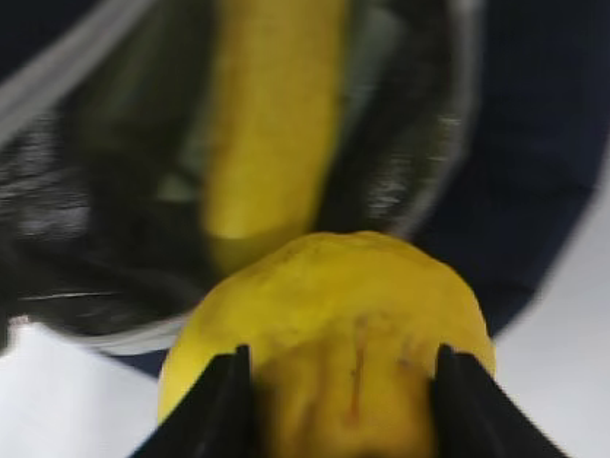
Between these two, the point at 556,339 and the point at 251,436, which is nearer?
the point at 251,436

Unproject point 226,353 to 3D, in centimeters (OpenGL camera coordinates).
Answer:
(-1.3, -2.0, -11.6)

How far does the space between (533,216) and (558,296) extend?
0.05 m

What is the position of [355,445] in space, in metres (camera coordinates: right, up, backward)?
(0.007, -0.031, -0.103)

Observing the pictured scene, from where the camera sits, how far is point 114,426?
0.38m

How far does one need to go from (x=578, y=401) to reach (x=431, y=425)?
0.593ft

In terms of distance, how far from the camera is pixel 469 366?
0.11 meters

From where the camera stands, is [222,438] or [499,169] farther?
[499,169]

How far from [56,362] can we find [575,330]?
0.28m

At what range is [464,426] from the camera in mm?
92

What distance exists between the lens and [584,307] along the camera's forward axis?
0.872ft

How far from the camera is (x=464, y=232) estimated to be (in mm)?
251

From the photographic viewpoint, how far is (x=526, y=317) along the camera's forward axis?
27.7 cm

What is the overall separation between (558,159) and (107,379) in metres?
0.26

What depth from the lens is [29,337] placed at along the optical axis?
41.0cm

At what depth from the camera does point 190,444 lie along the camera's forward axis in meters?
0.09

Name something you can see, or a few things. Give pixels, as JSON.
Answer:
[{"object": "long curved yellow banana", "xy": [269, 89]}]
